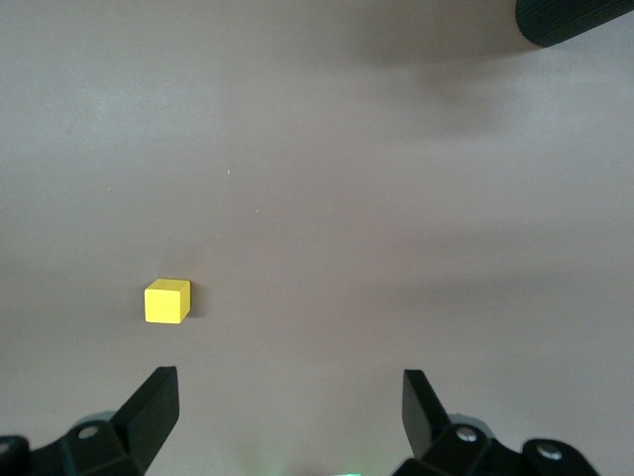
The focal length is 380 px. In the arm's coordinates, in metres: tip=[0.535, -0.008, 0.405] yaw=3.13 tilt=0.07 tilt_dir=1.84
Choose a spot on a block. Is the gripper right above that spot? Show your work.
Block: pixel (165, 301)
Going straight down, the gripper lands at: (303, 229)
Offset right in the image ~ -0.192 m
Offset up in the image ~ -0.091 m
Image right, in the arm's axes = (cos(yaw), sin(yaw)) = (cos(3.13), sin(3.13)) = (-1.000, 0.012)
Image up, in the arm's axes = (-sin(yaw), cos(yaw)) = (-0.012, -1.000)
Move = offset right * image right + offset up * image up = -0.192 * (-1.000, 0.012) + (-0.091) * (-0.012, -1.000) = (0.193, 0.089) m
Target = tip + move = (0.535, -0.008) + (0.193, 0.089) = (0.728, 0.081) m
Length of the move = sqrt(0.193**2 + 0.089**2) = 0.213 m
Lined up (within 0.02 m)? 0.213 >= 0.02, so no
